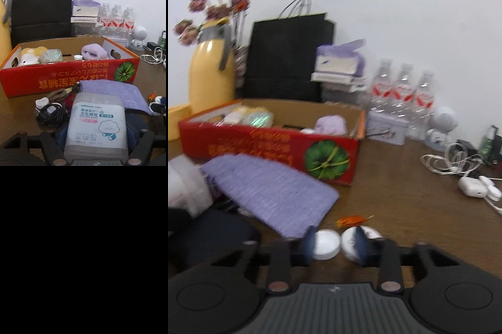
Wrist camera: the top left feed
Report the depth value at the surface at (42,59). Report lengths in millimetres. 332 mm
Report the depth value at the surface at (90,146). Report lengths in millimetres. 98 mm
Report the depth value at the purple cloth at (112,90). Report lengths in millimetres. 232 mm
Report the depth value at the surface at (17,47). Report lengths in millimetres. 376 mm
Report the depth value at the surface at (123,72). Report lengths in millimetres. 297 mm
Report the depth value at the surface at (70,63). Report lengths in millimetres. 258 mm
